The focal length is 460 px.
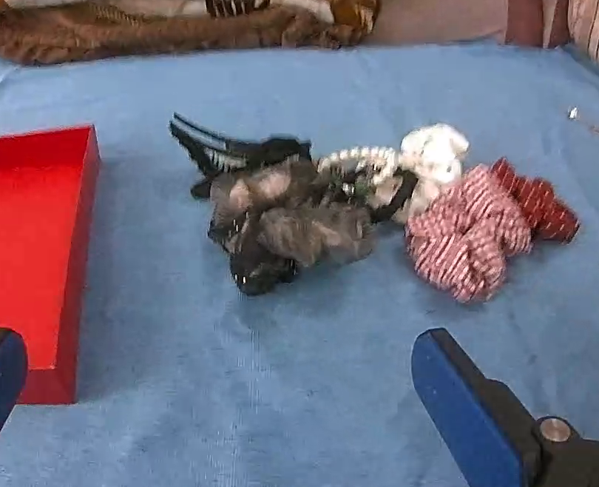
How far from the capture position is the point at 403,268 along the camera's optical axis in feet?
0.97

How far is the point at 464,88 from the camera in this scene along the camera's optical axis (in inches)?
20.28

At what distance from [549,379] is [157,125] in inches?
15.42

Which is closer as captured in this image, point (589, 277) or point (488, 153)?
point (589, 277)

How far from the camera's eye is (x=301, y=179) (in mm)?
293

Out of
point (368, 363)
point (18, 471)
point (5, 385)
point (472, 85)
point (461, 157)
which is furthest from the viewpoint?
point (472, 85)

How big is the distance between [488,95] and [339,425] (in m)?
0.45

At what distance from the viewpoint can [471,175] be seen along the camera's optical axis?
30.0 centimetres

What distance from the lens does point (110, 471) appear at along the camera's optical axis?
0.590 feet

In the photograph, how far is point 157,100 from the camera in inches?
17.81

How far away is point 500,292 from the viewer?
0.927ft

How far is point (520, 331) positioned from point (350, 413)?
123 millimetres

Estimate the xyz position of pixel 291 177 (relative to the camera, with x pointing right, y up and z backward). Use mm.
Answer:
(-5, 42, -291)

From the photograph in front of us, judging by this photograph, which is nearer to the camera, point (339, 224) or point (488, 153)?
point (339, 224)

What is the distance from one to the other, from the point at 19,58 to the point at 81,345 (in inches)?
19.81

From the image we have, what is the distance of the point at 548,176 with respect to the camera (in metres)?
0.39

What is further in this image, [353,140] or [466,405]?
[353,140]

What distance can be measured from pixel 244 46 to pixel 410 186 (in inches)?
14.87

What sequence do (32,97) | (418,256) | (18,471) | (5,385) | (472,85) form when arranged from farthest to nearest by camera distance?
(472,85) → (32,97) → (418,256) → (18,471) → (5,385)

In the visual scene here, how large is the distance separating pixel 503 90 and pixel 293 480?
52.1 cm

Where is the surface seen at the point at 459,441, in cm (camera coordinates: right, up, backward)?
(3.6, -4.3, -8.8)

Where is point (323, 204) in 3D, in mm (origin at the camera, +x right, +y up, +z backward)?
(15, 23, -274)

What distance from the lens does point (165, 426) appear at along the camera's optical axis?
0.20 m
